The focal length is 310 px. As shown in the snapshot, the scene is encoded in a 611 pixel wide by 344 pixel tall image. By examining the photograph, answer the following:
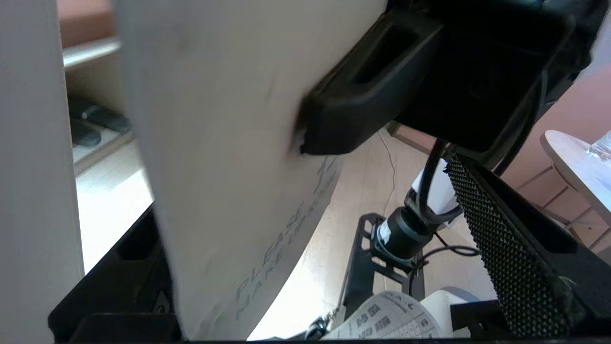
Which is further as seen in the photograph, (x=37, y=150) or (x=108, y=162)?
(x=108, y=162)

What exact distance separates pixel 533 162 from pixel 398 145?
917mm

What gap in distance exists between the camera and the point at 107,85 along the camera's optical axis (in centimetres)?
118.1

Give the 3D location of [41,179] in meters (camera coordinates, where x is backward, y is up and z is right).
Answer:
(-0.339, 0.000, -0.287)

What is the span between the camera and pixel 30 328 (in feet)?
1.577

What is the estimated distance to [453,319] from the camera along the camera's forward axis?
23.9 cm

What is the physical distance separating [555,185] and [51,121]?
2.712 meters

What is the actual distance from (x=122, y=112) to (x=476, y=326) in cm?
138.1

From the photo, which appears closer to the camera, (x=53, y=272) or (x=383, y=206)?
(x=53, y=272)

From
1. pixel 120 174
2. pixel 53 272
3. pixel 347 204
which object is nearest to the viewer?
pixel 53 272

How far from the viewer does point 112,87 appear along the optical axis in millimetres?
1179

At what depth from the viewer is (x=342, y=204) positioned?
1.538 m

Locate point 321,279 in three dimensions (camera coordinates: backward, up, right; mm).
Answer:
(-1199, -388, 71)

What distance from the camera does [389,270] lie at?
22.04 inches

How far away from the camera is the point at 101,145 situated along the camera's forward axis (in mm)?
1153

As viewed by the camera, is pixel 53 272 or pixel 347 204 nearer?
pixel 53 272

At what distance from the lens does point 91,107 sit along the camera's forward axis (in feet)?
3.981

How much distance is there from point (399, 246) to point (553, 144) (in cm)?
76.0

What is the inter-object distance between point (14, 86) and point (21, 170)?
0.311 ft

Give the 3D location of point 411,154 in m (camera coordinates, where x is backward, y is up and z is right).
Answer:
(-2.238, 0.181, 0.787)

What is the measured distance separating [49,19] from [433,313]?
40.7cm

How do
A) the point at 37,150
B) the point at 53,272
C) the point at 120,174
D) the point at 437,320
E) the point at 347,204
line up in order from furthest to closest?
1. the point at 347,204
2. the point at 120,174
3. the point at 53,272
4. the point at 37,150
5. the point at 437,320

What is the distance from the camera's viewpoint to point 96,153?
1.137m
